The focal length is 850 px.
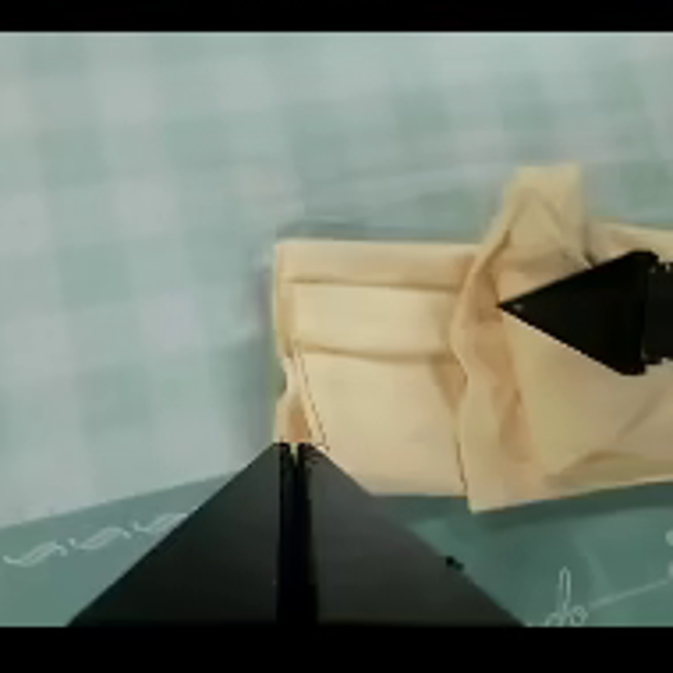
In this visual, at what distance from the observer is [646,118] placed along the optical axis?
629 millimetres

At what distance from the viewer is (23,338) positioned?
0.487 m

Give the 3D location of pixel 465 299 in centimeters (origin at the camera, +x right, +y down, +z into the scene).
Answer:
(8.1, -2.3, 53.9)

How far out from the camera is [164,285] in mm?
517

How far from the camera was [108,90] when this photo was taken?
53.5cm

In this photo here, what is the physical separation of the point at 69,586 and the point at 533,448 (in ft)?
0.931

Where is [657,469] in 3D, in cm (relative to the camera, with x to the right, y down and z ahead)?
(20.4, 8.5, 54.8)

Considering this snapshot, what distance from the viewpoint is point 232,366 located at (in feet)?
1.688

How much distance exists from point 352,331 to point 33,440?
19.8 cm

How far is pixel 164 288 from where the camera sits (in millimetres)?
516

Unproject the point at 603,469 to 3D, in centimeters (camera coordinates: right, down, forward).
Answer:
(16.7, 8.3, 53.6)

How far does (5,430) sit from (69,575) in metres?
0.089

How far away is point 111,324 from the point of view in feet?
1.649

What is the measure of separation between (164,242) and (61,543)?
188 millimetres

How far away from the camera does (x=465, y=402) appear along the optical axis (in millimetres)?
523

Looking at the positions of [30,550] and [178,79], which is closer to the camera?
[30,550]

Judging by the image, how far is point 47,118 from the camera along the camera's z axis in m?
0.521

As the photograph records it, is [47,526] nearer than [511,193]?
Yes

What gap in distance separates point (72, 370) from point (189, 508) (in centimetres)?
10.5

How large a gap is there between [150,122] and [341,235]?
0.141 m
